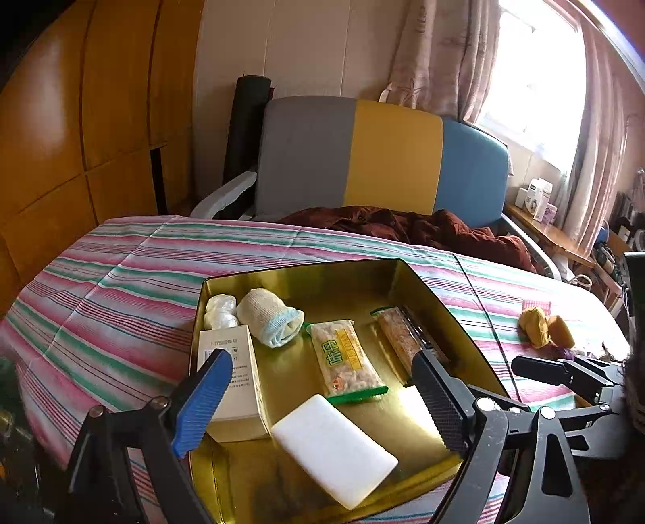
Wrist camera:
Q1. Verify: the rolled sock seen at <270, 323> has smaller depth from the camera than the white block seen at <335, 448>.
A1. No.

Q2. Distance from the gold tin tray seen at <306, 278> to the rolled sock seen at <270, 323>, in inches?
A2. Roughly 3.8 inches.

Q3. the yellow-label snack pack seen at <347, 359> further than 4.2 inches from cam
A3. Yes.

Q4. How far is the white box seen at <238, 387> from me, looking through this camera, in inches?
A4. Roughly 6.8 inches.

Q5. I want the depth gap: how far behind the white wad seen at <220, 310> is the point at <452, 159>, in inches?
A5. Roughly 22.9 inches.

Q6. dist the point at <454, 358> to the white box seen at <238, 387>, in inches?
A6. Roughly 9.3 inches.

